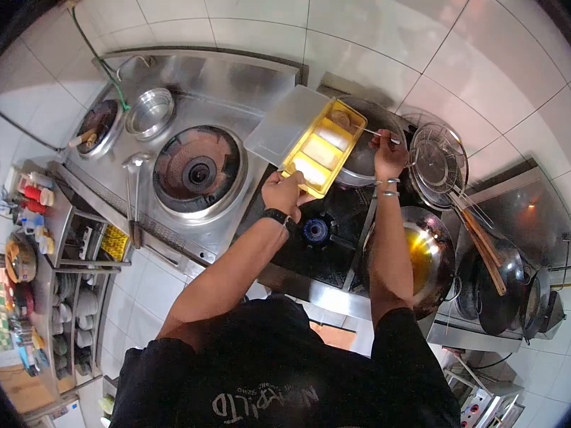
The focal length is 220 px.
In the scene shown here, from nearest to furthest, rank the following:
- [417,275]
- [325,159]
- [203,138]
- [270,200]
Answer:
[270,200], [325,159], [417,275], [203,138]

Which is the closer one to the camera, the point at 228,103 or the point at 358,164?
the point at 358,164

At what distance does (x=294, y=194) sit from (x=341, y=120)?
0.26 m

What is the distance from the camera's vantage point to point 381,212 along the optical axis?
17.18 inches

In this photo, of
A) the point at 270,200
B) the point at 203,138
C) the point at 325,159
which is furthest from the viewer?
the point at 203,138

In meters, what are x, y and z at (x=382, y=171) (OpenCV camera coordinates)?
(0.207, -0.092, 0.433)

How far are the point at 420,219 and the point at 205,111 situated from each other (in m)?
1.00

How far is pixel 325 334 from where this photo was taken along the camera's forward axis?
1.32 meters

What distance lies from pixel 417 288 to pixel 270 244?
0.62 meters

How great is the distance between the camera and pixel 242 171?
2.774ft

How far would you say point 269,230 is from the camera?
369mm

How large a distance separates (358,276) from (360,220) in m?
0.19

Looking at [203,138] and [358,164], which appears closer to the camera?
[358,164]

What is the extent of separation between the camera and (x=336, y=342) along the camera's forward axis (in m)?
1.26

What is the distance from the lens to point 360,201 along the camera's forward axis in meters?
0.73

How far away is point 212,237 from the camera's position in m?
0.80

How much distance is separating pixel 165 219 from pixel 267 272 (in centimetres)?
48.4

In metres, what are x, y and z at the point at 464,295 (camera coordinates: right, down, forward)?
(0.820, 0.379, 0.707)

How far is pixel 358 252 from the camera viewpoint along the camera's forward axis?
0.71 metres

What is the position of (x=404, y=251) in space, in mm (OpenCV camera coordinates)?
(249, 79, 408)

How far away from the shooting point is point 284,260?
0.70 meters

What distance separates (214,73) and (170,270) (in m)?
1.31

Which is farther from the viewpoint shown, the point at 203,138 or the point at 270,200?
the point at 203,138
